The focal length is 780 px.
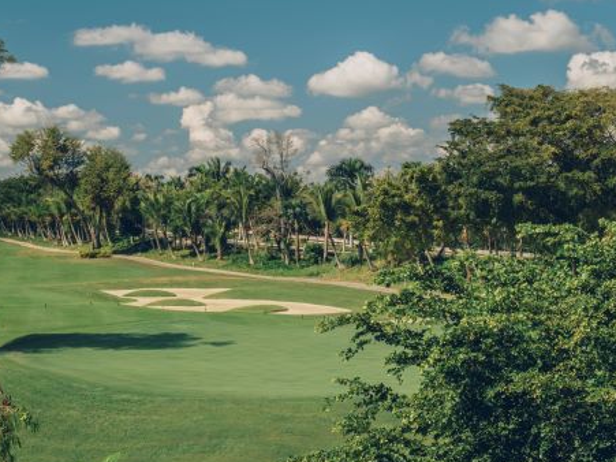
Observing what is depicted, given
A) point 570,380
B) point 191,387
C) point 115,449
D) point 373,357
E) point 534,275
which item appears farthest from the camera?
point 373,357

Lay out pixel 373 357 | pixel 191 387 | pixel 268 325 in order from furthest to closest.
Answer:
pixel 268 325, pixel 373 357, pixel 191 387

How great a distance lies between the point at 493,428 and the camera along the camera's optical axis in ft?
40.6

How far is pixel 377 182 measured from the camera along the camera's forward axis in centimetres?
6968

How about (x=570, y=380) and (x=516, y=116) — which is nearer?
(x=570, y=380)

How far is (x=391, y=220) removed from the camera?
215ft

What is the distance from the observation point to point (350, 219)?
77.1m

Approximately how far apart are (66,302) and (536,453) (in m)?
55.7

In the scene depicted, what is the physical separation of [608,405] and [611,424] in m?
0.43

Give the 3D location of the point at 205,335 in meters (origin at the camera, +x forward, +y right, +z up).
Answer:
(46.92, -6.01, -6.09)

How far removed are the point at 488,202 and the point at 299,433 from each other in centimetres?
3477

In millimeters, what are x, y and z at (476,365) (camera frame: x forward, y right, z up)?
(12482, 2639, -2093)

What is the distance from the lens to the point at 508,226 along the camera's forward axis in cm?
5909

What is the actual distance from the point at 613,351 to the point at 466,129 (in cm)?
4826

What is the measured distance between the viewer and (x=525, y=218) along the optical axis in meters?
57.3

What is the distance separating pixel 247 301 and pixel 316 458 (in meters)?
51.8

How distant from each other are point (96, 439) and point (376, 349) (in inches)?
713

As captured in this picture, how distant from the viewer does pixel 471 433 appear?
12.7 metres

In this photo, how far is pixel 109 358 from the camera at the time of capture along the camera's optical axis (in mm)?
39707

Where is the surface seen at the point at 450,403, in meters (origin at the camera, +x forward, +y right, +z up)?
(12.50, 2.23, -2.68)

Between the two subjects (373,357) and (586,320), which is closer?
(586,320)

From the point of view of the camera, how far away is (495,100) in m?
61.0

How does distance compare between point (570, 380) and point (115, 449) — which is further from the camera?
point (115, 449)
